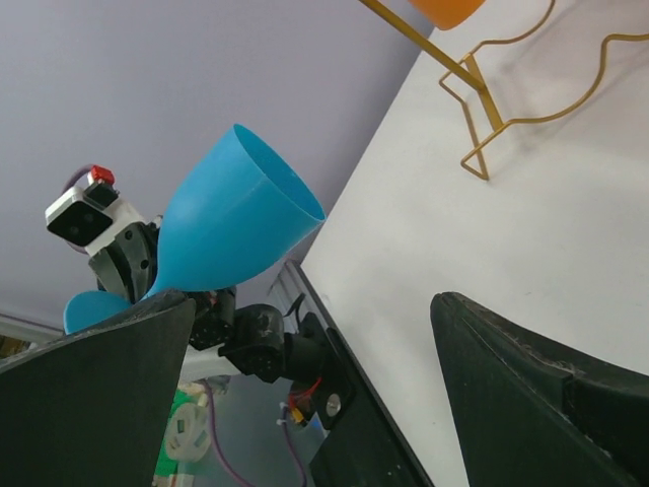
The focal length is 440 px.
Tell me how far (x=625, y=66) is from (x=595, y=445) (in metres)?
0.457

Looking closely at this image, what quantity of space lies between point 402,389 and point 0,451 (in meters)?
0.468

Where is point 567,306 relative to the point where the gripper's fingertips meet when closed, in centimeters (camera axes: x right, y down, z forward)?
(20.6, 3.5, 21.3)

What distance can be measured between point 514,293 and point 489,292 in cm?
2.9

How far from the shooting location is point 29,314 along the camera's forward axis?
2.527ft

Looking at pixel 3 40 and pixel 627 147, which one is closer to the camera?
pixel 627 147

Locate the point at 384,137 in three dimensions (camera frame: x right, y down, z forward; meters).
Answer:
(0.102, -0.180, 0.742)

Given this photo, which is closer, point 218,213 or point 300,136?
point 218,213

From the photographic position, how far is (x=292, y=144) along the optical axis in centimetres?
80.4

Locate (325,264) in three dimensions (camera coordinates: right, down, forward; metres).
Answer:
(0.001, 0.036, 0.760)

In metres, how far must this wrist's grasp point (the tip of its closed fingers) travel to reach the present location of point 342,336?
0.497

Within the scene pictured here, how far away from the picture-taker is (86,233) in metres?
0.389

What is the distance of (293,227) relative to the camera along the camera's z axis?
25.1cm

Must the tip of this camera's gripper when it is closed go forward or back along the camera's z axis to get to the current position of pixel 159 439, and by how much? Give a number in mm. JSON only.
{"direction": "back", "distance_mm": 29}

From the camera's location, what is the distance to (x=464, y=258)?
1.586 ft

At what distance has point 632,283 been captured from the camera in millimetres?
327

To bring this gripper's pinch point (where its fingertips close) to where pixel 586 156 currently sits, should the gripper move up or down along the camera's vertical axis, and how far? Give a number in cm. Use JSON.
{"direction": "up", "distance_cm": 9.7}

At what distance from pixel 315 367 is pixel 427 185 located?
0.964 feet

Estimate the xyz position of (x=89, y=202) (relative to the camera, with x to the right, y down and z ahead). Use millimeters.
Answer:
(-205, -36, 377)

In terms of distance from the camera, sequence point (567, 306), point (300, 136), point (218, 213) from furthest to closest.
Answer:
point (300, 136), point (567, 306), point (218, 213)

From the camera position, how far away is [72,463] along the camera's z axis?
7.7 cm

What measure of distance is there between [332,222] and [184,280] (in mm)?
533

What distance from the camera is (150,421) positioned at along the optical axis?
11.2 centimetres

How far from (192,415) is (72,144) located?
58.1 centimetres

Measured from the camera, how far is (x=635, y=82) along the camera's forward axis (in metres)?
0.387

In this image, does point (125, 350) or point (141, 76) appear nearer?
point (125, 350)

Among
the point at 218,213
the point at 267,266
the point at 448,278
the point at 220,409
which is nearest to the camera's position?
the point at 218,213
